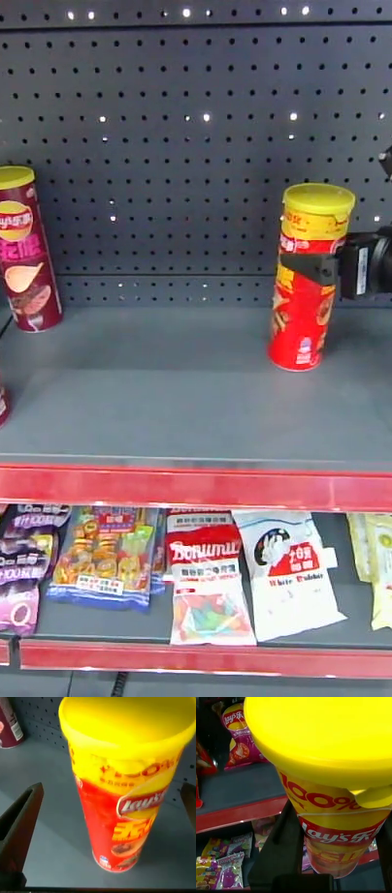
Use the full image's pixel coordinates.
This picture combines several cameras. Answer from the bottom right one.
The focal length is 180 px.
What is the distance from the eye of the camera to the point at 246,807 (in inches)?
16.62

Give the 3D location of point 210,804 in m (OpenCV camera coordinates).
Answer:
(-0.189, 0.023, 0.451)

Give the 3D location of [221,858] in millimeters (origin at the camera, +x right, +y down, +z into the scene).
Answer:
(-300, 273, 808)

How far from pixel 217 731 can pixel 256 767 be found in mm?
206

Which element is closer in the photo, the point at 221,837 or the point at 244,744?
the point at 244,744

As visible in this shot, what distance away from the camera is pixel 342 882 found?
1002 millimetres

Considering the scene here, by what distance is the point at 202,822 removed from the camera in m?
0.435

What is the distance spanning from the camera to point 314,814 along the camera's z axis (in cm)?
7.0

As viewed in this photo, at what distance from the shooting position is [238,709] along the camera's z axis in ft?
1.701

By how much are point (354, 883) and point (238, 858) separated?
26.50 inches

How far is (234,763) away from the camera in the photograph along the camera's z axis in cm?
55.8

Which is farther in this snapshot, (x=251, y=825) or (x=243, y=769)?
(x=251, y=825)

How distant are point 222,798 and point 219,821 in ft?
0.193

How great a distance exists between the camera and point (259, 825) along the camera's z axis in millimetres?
908

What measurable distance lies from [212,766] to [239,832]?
0.439m

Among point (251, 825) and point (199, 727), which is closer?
point (199, 727)

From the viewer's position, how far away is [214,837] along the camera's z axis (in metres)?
0.932
